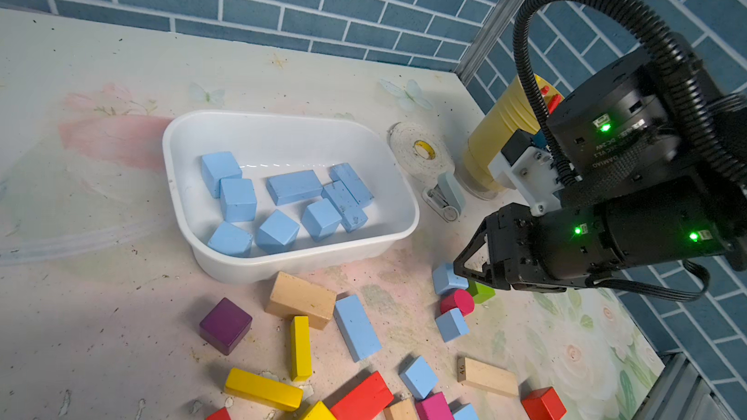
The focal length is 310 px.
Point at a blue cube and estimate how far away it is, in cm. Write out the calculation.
Location: (221, 167)
Edge pixels: (203, 180), (237, 162)
Size in the image = sqrt((237 - 203)**2 + (180 - 162)**2) = 38 px
Physical size ~ 3.8 cm
Distance = focal length * physical size / size in the image = 310 * 3.8 / 38 = 31.0 cm
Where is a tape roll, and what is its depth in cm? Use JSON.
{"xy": [420, 151], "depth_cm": 51.9}
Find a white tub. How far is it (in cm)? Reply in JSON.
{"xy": [276, 144], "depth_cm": 35.6}
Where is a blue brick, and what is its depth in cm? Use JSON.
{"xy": [356, 328], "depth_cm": 31.1}
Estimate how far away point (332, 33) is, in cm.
55.5
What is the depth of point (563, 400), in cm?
40.5
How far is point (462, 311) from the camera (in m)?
0.359
